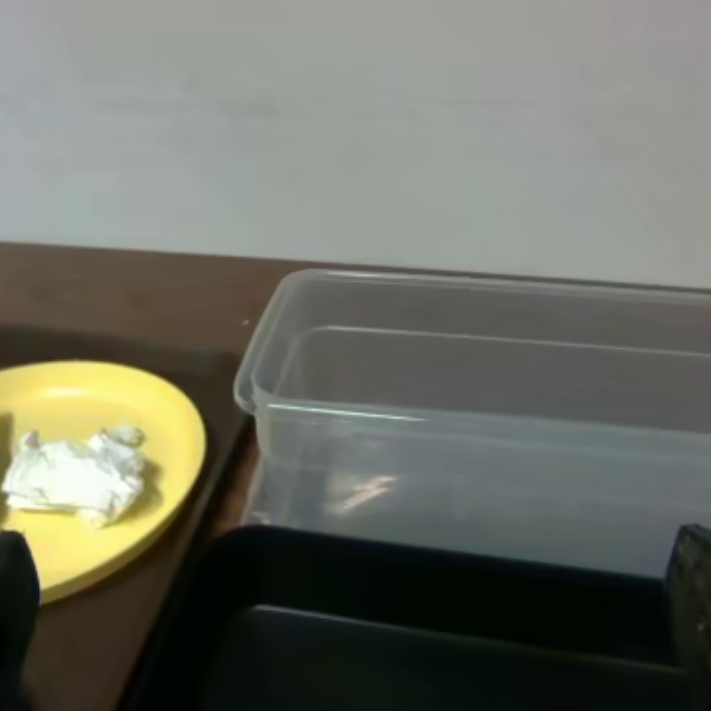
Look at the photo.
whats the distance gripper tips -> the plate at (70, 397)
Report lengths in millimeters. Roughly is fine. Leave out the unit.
353

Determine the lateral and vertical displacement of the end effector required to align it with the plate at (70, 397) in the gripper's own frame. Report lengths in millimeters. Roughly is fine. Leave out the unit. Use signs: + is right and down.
-171, 123

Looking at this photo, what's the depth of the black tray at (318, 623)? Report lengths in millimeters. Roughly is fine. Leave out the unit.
276

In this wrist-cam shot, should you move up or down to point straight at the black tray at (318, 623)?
down

